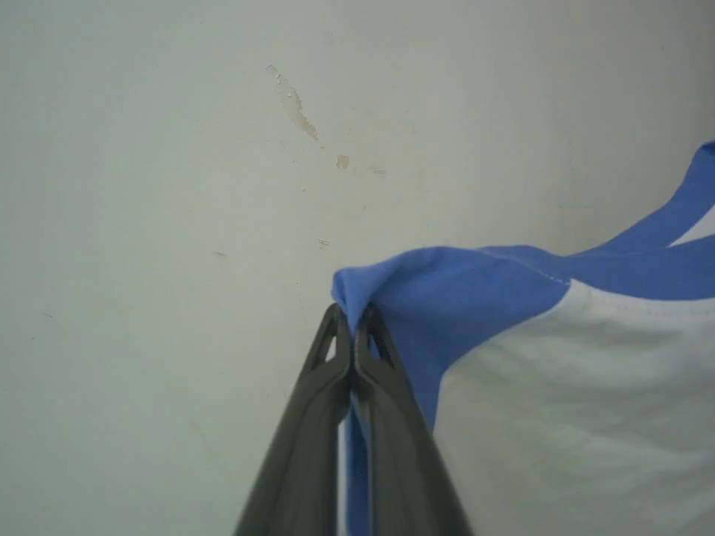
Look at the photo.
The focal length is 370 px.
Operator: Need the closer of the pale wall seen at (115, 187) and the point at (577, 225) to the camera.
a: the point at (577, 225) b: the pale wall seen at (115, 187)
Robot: b: the pale wall seen at (115, 187)
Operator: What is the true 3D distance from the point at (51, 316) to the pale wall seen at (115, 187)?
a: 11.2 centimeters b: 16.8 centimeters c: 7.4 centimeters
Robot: b: 16.8 centimeters
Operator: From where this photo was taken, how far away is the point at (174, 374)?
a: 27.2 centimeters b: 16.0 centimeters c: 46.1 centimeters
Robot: c: 46.1 centimeters
